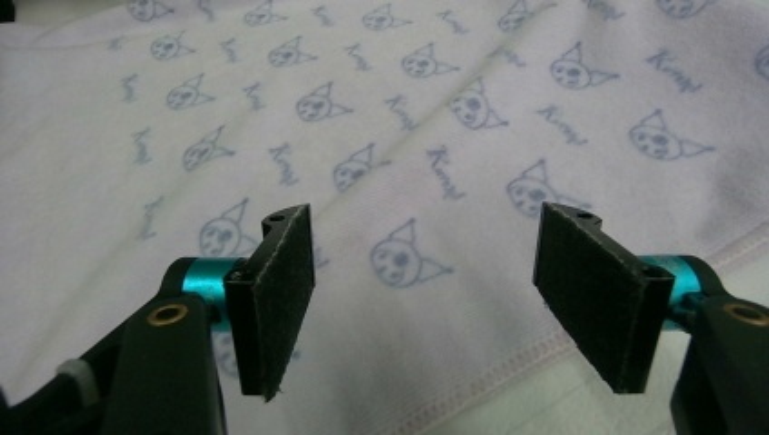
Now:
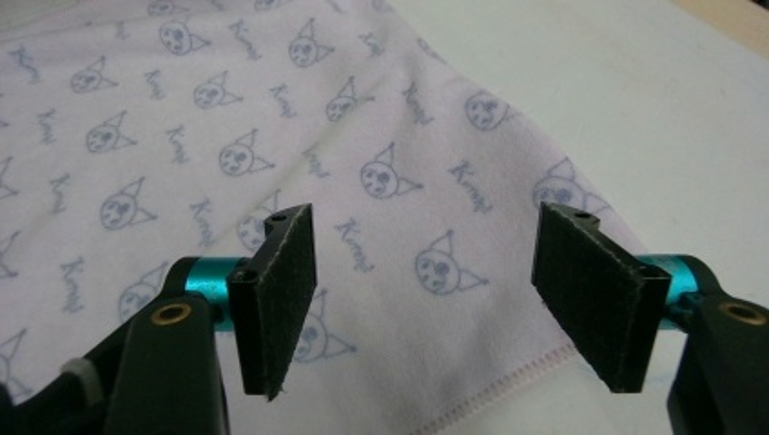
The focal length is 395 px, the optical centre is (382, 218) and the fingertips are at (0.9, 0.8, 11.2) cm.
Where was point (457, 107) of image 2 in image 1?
[650, 4]
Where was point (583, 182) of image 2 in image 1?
out of view
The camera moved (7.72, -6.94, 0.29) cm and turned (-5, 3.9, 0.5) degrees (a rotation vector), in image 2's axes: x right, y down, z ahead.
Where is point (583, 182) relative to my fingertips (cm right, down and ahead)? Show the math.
In image 1: out of view, so can't triangulate
Estimated depth ≈ 16.3 cm
Right of the camera = (x - centre x) · depth / focal length = (583 - 382) · 16.3 / 395 = 8.3 cm
Down from the camera = (y - centre y) · depth / focal length = (182 - 218) · 16.3 / 395 = -1.5 cm
Offset = (right, down, depth) - fingertips = (8.3, -1.5, 16.3) - (0.9, 0.8, 11.2) = (7.4, -2.3, 5.1) cm
Between the fingers? no
